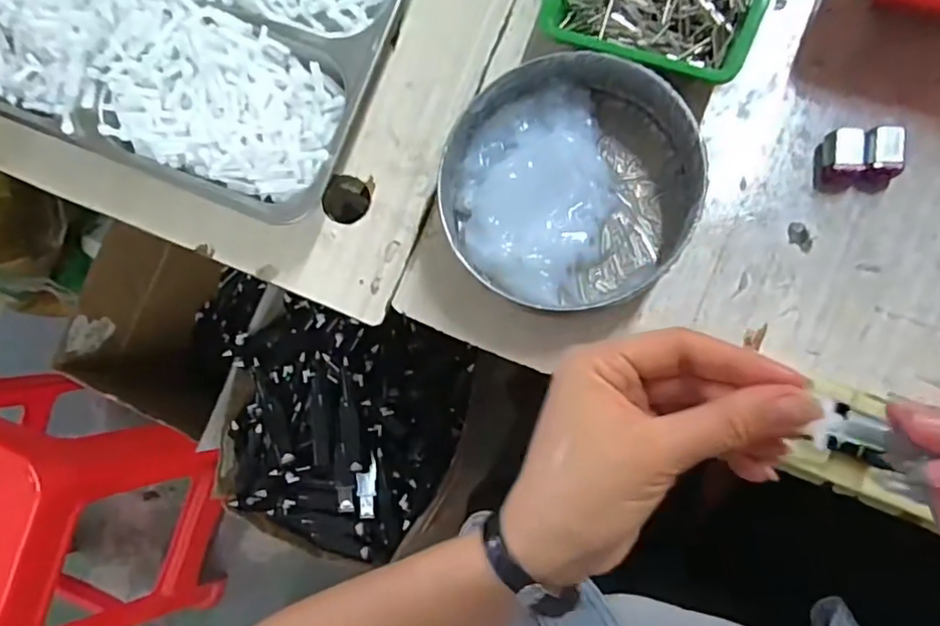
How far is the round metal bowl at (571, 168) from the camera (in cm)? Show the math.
Opposite edges: (437, 183), (706, 183)
True span ≈ 15.5 cm
Span in the image = 706 − 437 = 269 px
Focal length ≈ 600 px
Depth = focal length × true span ÷ span in the image = 600 × 15.5 ÷ 269 = 34.6 cm
